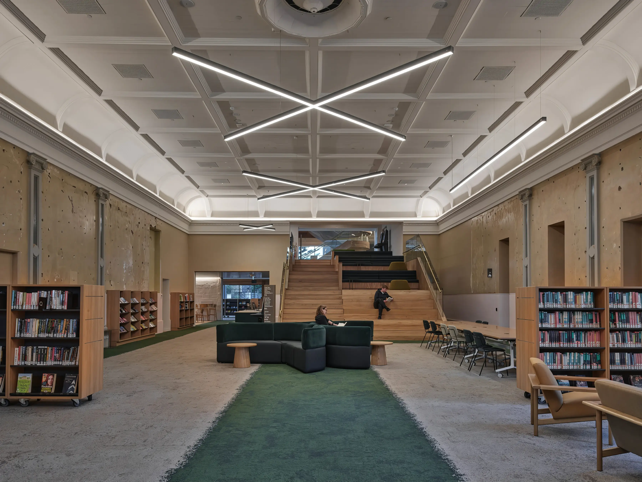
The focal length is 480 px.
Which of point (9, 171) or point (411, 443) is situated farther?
point (9, 171)

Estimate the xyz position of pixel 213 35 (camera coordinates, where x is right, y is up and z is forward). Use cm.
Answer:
(-188, 358, 843)

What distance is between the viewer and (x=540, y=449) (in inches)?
191

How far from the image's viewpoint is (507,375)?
918 cm

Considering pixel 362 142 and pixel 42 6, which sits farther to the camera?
pixel 362 142

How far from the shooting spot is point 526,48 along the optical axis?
859 centimetres

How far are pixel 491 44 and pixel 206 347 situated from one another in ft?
33.8

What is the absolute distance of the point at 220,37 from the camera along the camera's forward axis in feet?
27.8

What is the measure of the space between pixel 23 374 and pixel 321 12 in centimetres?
688

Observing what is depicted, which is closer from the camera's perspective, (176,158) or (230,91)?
(230,91)

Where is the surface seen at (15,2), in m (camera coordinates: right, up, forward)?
(-4.68, 3.65, 7.38)

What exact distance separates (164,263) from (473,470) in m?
17.8

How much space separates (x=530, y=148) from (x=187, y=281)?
55.6 ft

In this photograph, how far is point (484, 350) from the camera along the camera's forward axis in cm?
921

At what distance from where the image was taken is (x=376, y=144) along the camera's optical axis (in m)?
14.9

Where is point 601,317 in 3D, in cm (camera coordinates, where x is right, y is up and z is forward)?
(418, -114, 718)

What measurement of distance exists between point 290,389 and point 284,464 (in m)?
3.40

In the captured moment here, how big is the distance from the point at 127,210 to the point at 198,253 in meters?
8.49

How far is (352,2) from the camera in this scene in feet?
23.5

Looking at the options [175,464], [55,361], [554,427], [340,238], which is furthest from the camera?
[340,238]

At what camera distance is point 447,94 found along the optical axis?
35.7 ft

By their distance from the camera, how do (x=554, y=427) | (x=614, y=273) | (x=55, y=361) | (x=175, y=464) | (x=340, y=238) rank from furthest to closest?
(x=340, y=238) → (x=614, y=273) → (x=55, y=361) → (x=554, y=427) → (x=175, y=464)

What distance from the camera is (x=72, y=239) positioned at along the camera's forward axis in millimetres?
11984
